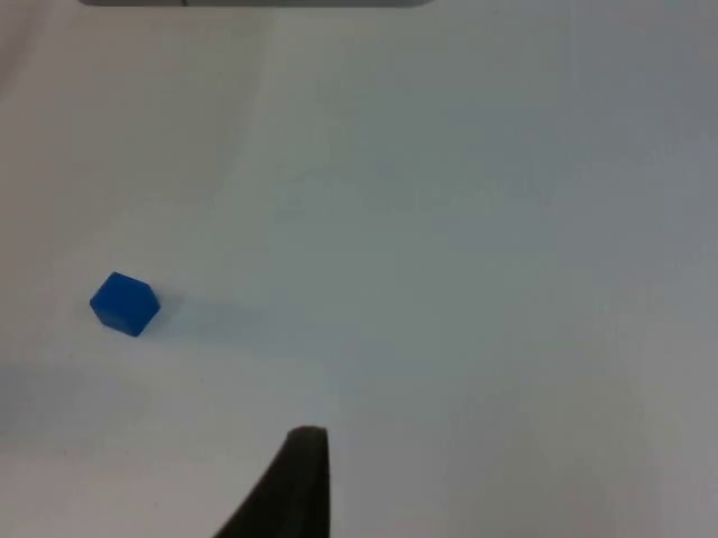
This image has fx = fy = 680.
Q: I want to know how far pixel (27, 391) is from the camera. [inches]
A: About 17.9 in.
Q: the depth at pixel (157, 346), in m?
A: About 0.466 m from the camera.
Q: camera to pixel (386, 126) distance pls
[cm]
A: Its depth is about 57.1 cm.
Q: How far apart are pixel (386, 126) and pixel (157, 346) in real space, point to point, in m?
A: It comes to 0.259 m.
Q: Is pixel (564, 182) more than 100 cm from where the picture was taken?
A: no
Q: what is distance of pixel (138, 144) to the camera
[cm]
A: 58.1 cm, roughly.
